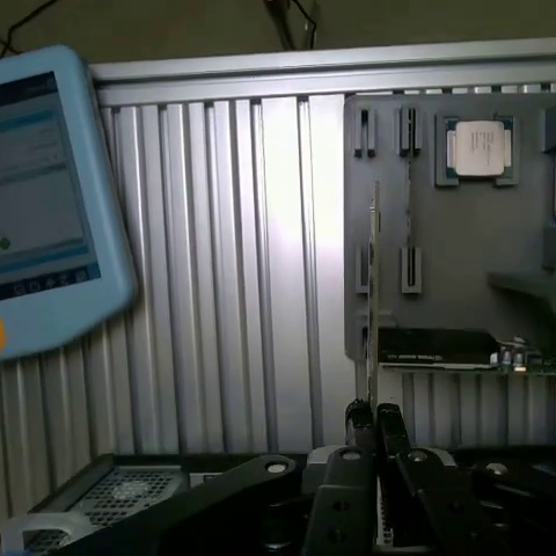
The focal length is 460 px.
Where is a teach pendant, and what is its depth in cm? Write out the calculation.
Location: (22, 197)
Edges: (50, 46), (50, 349)
Size in pixels = 349 − 46 = 303 px
Physical size ≈ 23.1 cm
Distance from the camera = focal length × physical size / size in pixels = 460 × 23.1 / 303 = 35.1 cm
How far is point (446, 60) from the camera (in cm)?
37.1
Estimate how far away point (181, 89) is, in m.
0.378
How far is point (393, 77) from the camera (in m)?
0.371
